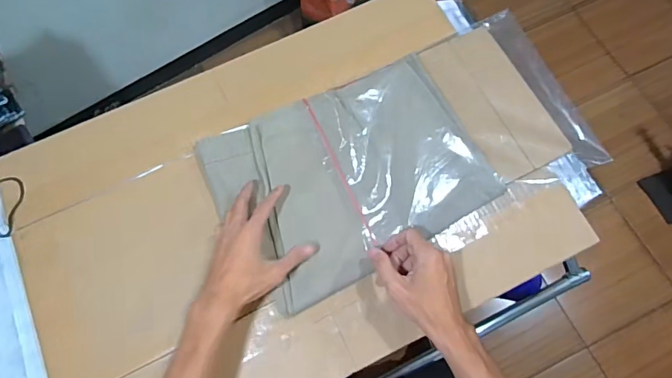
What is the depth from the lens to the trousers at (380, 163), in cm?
61.7
